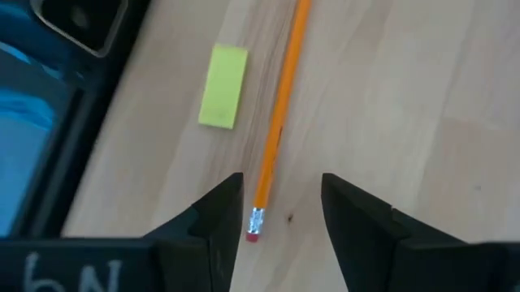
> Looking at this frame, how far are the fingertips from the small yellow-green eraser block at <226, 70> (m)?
Roughly 0.081 meters.
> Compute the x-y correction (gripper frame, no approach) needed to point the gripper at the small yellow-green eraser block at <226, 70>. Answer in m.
Left by 0.029 meters / up by 0.044 meters.
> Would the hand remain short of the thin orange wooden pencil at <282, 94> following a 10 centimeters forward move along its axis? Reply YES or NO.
NO.
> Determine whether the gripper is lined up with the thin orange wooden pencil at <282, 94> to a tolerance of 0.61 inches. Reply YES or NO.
NO.
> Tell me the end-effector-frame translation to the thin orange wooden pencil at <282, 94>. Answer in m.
Right by 0.004 meters / up by 0.031 meters / forward by 0.058 meters.
